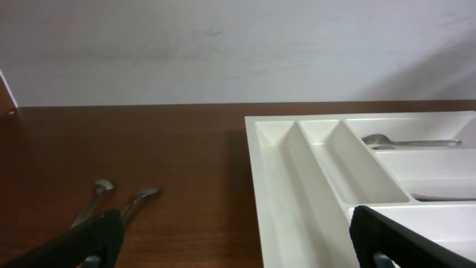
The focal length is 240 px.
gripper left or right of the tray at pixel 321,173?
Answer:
left
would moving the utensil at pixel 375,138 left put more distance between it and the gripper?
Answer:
no
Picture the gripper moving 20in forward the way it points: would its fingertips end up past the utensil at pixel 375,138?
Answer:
yes
